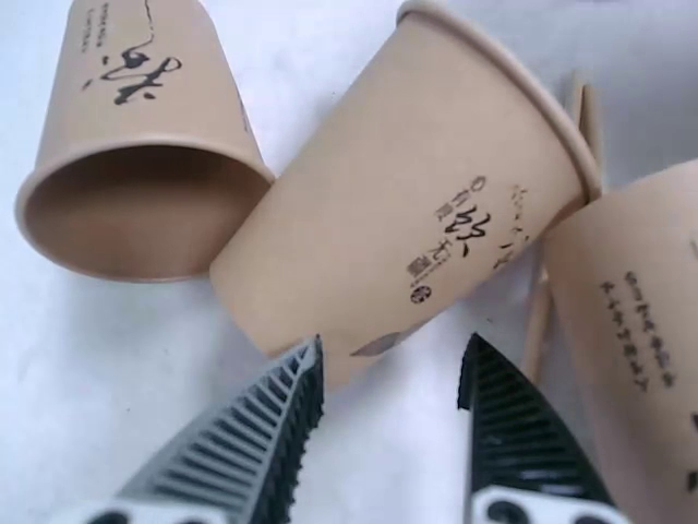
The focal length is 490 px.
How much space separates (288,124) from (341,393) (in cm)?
11.4

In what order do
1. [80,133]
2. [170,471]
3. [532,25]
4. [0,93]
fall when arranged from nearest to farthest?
[170,471], [80,133], [532,25], [0,93]

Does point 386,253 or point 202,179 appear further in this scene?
point 202,179

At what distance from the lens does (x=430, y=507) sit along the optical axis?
0.15 m

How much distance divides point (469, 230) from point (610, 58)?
4.10 inches

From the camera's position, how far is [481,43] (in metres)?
0.10

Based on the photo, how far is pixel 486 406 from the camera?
0.331ft

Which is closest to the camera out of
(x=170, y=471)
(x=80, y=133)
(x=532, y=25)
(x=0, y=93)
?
(x=170, y=471)

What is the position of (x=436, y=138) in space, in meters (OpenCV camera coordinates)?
(0.020, -0.028, 0.108)

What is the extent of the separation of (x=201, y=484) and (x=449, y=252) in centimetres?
7.3

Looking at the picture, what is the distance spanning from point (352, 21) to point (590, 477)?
19.6cm

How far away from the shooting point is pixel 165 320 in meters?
0.20

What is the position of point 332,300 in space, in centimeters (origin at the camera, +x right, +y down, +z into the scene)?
(-0.4, 0.9, 12.8)

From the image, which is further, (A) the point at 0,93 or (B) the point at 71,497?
(A) the point at 0,93

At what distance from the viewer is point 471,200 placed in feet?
0.37

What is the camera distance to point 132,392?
0.634 feet

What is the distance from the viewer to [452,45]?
0.10m

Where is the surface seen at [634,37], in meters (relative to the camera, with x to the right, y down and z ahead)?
(0.098, -0.079, 0.169)

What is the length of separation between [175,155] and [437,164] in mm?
127

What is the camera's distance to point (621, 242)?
10.2cm

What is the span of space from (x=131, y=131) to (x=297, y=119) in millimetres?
106

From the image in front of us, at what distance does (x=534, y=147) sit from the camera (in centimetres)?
10.6

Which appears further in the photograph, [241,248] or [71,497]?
[71,497]
